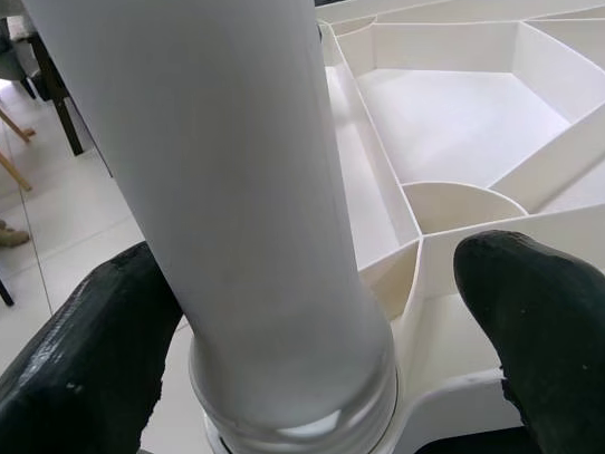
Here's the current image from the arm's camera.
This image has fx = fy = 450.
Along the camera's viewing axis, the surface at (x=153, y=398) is 0.076 metres out.
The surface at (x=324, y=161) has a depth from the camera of 0.071 metres.
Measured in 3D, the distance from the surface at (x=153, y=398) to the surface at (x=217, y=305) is 0.018 metres.
